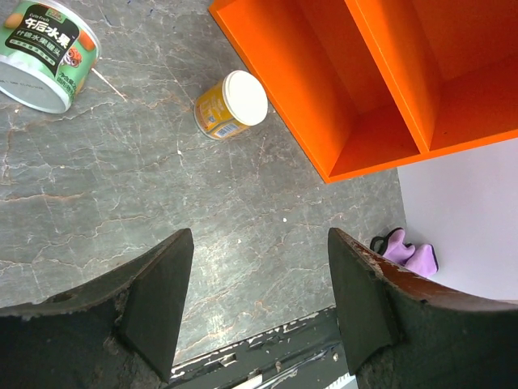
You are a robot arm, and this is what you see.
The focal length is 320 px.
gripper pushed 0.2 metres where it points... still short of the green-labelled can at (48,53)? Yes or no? No
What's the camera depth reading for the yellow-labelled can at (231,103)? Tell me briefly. Estimated at 0.360 metres.
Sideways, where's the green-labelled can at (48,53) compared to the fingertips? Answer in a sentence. It comes to 0.164 metres left.
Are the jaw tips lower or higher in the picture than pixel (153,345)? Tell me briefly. In the picture, the jaw tips appear higher than pixel (153,345).
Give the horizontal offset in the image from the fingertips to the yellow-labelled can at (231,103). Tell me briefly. For the yellow-labelled can at (231,103): 0.033 metres left.
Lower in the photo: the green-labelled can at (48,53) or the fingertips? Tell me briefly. In the photo, the fingertips appear lower than the green-labelled can at (48,53).
